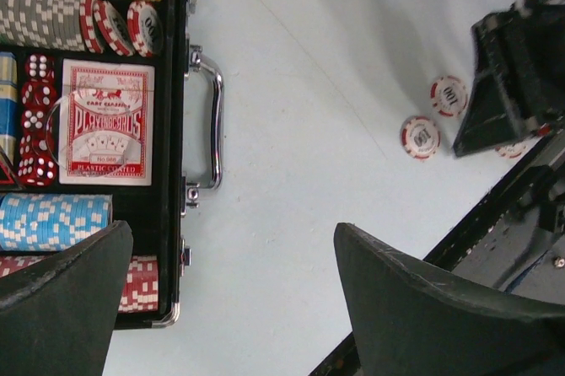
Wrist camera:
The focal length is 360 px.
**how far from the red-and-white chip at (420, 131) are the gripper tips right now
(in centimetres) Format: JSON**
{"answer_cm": 27.4}

